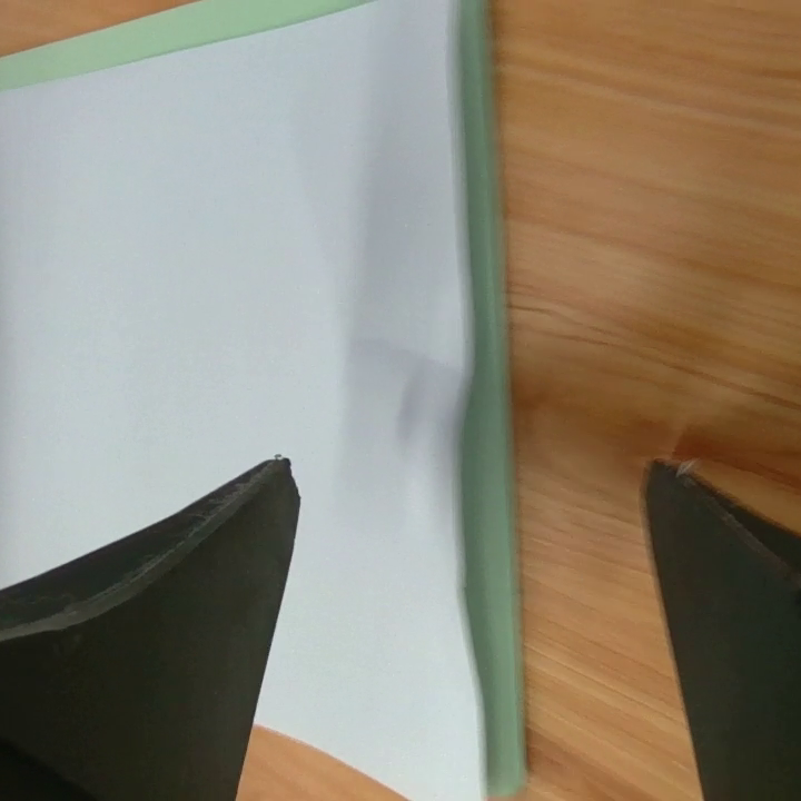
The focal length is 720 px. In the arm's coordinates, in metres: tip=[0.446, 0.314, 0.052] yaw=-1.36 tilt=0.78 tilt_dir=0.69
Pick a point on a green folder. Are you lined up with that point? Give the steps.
Green folder: pixel (491, 417)
Where the gripper would land if lowered vertically: (516, 447)
Gap right in the picture: about -0.007 m
Gap up in the picture: about 0.008 m
Picture right, in the arm's axes = (cos(yaw), sin(yaw)) = (cos(-1.36), sin(-1.36)) = (0.209, -0.978)
Picture up, in the arm's axes = (-sin(yaw), cos(yaw)) = (0.978, 0.209)
Move = gap right * picture right + gap up * picture up = -0.007 * (0.209, -0.978) + 0.008 * (0.978, 0.209) = (0.006, 0.009) m
Target = tip + move = (0.446, 0.314) + (0.006, 0.009) = (0.452, 0.323) m
Distance to move = sqrt(0.006^2 + 0.009^2) = 0.011 m
Lined up (within 0.02 m)? 0.011 < 0.02, so yes
